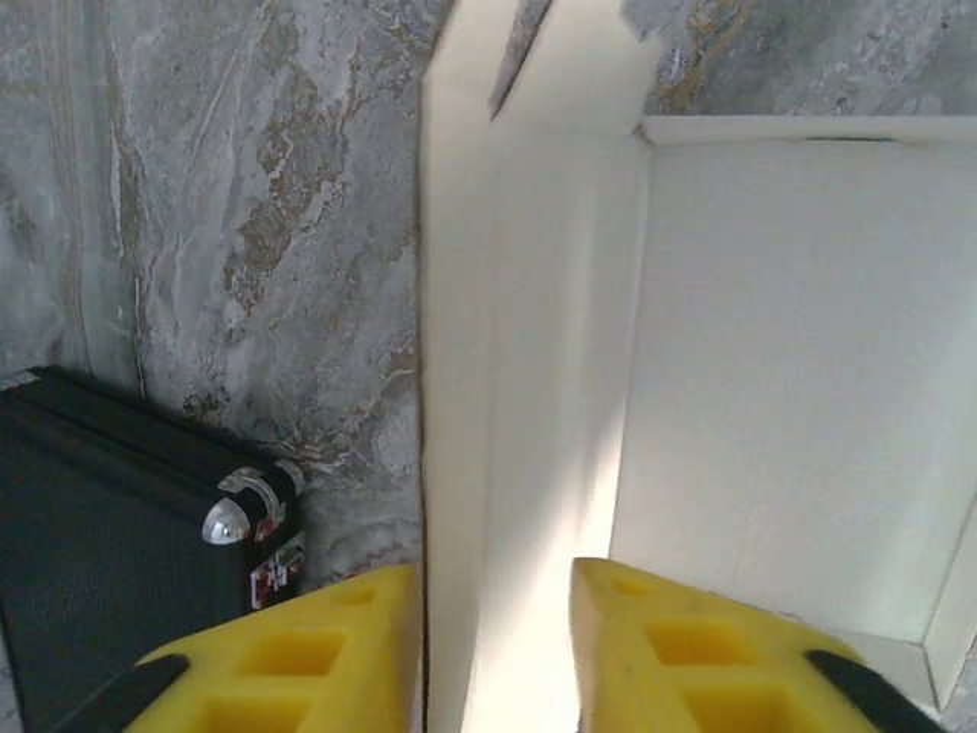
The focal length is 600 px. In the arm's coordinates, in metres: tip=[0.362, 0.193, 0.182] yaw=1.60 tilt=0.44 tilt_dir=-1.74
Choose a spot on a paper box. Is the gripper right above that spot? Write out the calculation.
Paper box: at (699, 324)
Where the gripper would land: (669, 321)
Offset right in the picture ≈ 0.012 m
Offset up in the picture ≈ 0.000 m
Picture right, in the arm's axes = (cos(yaw), sin(yaw)) = (cos(1.60), sin(1.60)) = (-0.029, 1.000)
Picture up, in the arm's axes = (-sin(yaw), cos(yaw)) = (-1.000, -0.029)
Move = offset right · picture right + offset up · picture up = 0.012 · (-0.029, 1.000) + 0.000 · (-1.000, -0.029) = (0.000, 0.012) m
New position = tip + move = (0.362, 0.193) + (0.000, 0.012) = (0.362, 0.205) m
Length of the move = √(0.000² + 0.012²) = 0.012 m
Lined up (within 0.02 m)? 0.012 < 0.02, so yes
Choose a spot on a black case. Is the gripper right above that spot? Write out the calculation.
Black case: at (150, 527)
Where the gripper would land: (669, 321)
Offset right in the picture ≈ -0.232 m
Offset up in the picture ≈ -0.110 m
Picture right, in the arm's axes = (cos(yaw), sin(yaw)) = (cos(1.60), sin(1.60)) = (-0.029, 1.000)
Picture up, in the arm's axes = (-sin(yaw), cos(yaw)) = (-1.000, -0.029)
Move = offset right · picture right + offset up · picture up = -0.232 · (-0.029, 1.000) + (-0.110) · (-1.000, -0.029) = (0.117, -0.229) m
New position = tip + move = (0.362, 0.193) + (0.117, -0.229) = (0.479, -0.036) m
Length of the move = √(0.117² + (-0.229)²) = 0.257 m
Lined up (within 0.02 m)? 0.257 ≥ 0.02, so no
